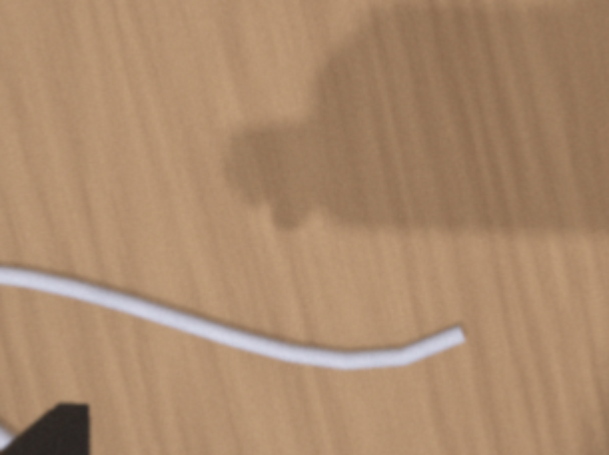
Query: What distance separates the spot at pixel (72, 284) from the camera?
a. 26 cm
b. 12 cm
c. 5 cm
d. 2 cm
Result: a.
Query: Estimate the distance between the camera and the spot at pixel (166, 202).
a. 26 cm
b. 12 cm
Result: a.
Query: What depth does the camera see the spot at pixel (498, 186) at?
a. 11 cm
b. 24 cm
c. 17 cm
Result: b.
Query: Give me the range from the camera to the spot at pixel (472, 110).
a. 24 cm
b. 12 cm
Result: a.
